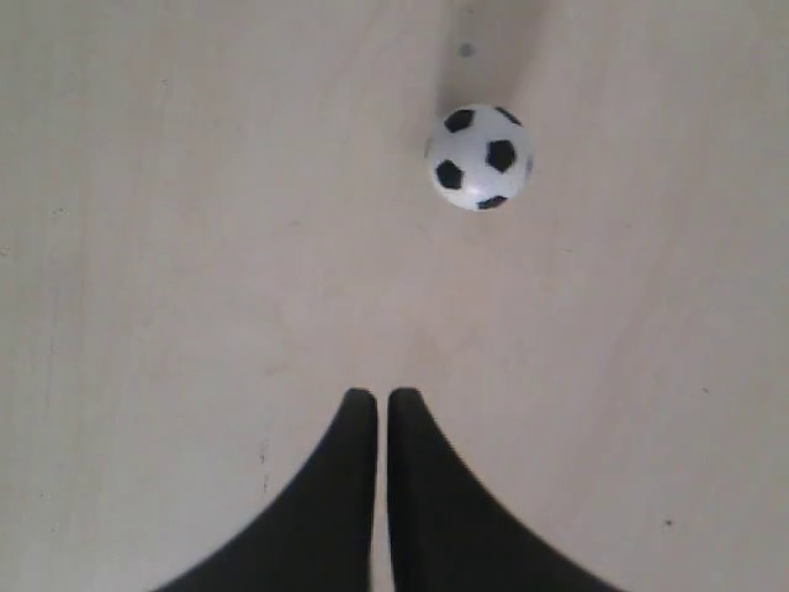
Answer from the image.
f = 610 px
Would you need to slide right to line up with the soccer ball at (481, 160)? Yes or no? Yes.
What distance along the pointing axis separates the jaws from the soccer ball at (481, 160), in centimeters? It's 8.4 cm.
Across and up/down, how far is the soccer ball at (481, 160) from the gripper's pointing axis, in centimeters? It's 2.9 cm right and 3.8 cm up.
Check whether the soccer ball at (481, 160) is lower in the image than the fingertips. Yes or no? No.
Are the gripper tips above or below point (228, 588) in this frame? In the frame, the gripper tips are above point (228, 588).
